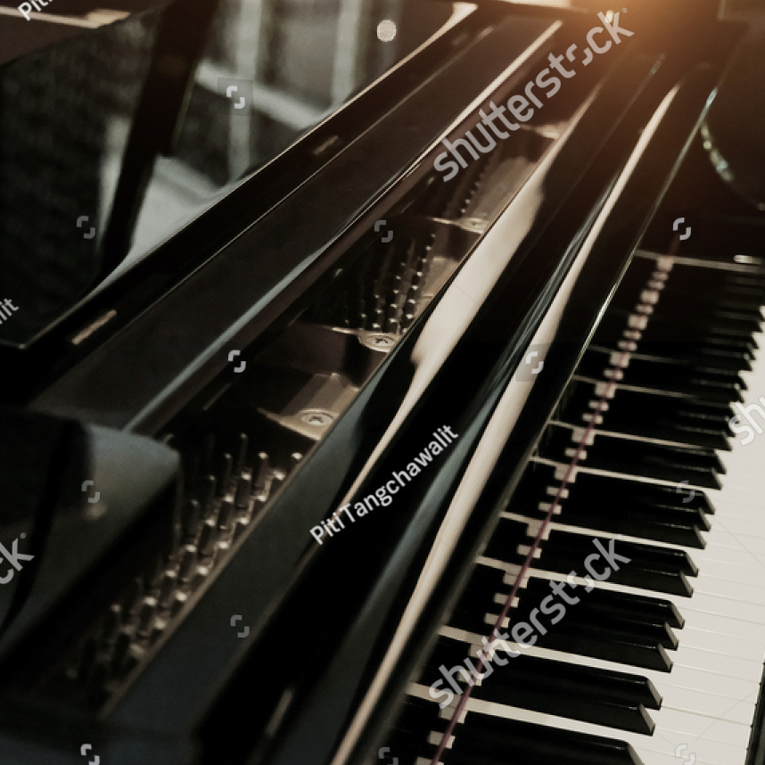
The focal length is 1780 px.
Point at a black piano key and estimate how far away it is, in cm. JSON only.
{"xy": [548, 680], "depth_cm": 75.0}
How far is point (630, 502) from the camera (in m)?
0.859
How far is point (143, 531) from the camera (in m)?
0.624
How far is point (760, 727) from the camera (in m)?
0.759
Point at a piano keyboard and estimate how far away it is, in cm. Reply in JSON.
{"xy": [677, 544], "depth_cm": 84.6}
